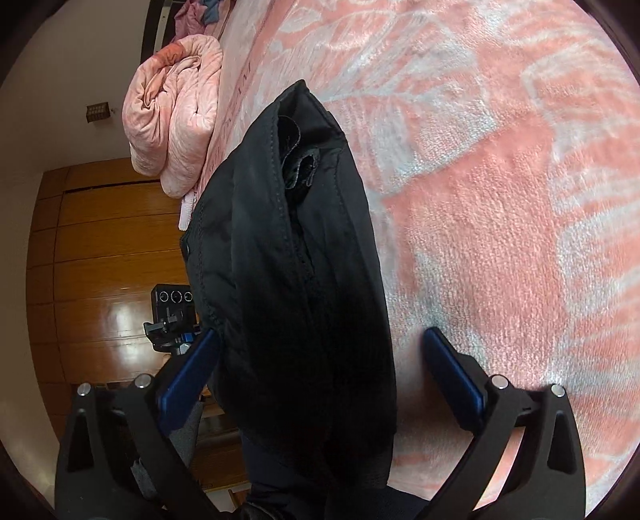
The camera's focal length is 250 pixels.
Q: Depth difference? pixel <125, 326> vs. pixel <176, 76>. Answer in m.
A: About 1.075 meters further away.
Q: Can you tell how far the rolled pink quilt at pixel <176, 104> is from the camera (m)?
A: About 0.613 meters from the camera.
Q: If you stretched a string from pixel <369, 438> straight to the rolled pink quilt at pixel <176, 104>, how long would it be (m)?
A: The distance is about 0.974 meters.
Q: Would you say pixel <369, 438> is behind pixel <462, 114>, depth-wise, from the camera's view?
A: yep
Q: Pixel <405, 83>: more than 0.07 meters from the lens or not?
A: yep
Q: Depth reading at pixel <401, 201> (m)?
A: About 0.110 meters from the camera.
